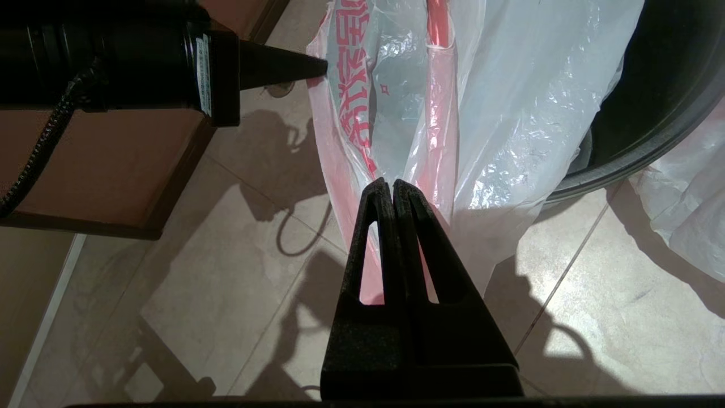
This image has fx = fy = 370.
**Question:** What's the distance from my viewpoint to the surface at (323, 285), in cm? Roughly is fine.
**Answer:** 53 centimeters

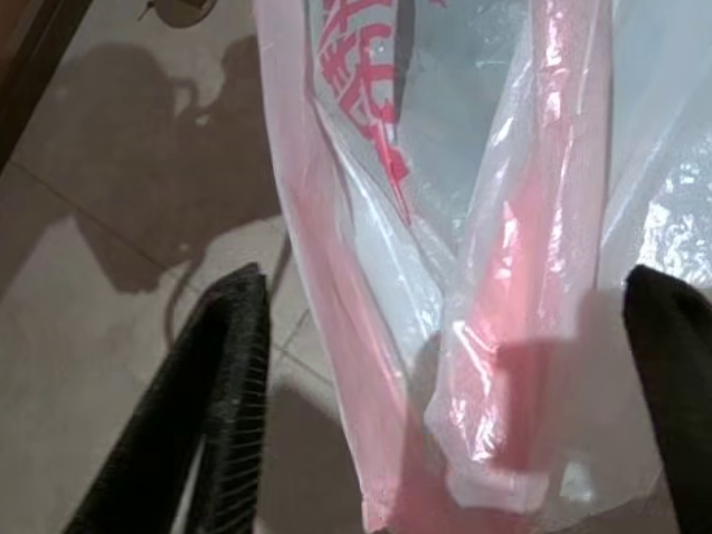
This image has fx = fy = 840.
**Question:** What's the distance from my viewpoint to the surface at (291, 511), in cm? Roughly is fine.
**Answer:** 52 centimeters

